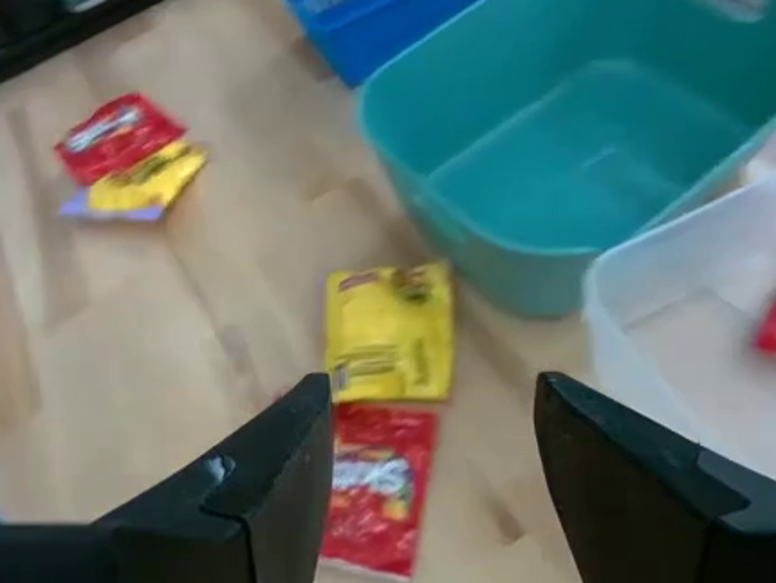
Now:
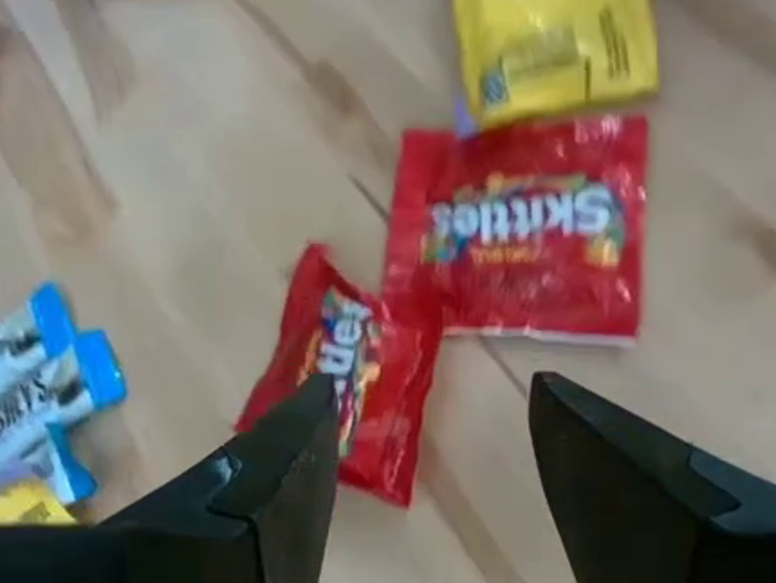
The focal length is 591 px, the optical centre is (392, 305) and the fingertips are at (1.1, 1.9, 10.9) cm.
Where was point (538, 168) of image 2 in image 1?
[364, 440]
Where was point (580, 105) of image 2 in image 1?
[396, 400]
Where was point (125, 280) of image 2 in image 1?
[32, 472]
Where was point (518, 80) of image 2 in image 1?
[357, 377]
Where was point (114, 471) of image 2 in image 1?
out of view
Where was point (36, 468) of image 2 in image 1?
out of view
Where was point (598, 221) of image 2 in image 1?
[395, 486]
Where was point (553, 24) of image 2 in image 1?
[384, 344]
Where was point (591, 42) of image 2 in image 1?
[406, 361]
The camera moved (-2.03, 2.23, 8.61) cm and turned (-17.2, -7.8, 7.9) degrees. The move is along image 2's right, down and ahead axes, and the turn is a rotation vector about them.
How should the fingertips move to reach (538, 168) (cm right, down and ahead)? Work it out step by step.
Same point in image 1: (364, 440)
Lens distortion: small
With the camera's turn undone = (364, 440) rotated by (17.2, 7.8, -7.9) degrees = (451, 258)
Shift in y = 258 - 168 = 90 px
Pixels from centre = 258 - 305 = -47 px
Depth = (focal length * move down - pixels from centre * move ahead) / shift = (591 * 2.23 - (-47) * 8.61) / 90 = (1317.93 - (-404.67)) / 90 = 1722.6 / 90 = 19.1 cm
Right of the camera = (x - centre x) * depth / focal length = (538 - 392) * 19.1 / 591 = 4.7 cm
Down from the camera = (y - centre y) * depth / focal length = (168 - 305) * 19.1 / 591 = -4.4 cm
Offset = (right, down, depth) - fingertips = (4.7, -4.4, 19.1) - (1.1, 1.9, 10.9) = (3.6, -6.3, 8.2) cm
Is that point where the fingertips would close? no
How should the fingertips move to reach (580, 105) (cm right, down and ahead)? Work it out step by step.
Same point in image 1: (396, 400)
Lens distortion: small
With the camera's turn undone = (396, 400) rotated by (17.2, 7.8, -7.9) degrees = (478, 214)
Shift in y = 214 - 105 = 109 px
Pixels from centre = 214 - 305 = -91 px
Depth = (focal length * move down - pixels from centre * move ahead) / shift = (591 * 2.23 - (-91) * 8.61) / 109 = (1317.93 - (-783.51)) / 109 = 2101.44 / 109 = 19.3 cm
Right of the camera = (x - centre x) * depth / focal length = (580 - 392) * 19.3 / 591 = 6.1 cm
Down from the camera = (y - centre y) * depth / focal length = (105 - 305) * 19.3 / 591 = -6.5 cm
Offset = (right, down, depth) - fingertips = (6.1, -6.5, 19.3) - (1.1, 1.9, 10.9) = (5.0, -8.4, 8.4) cm
Is that point where the fingertips would close? no
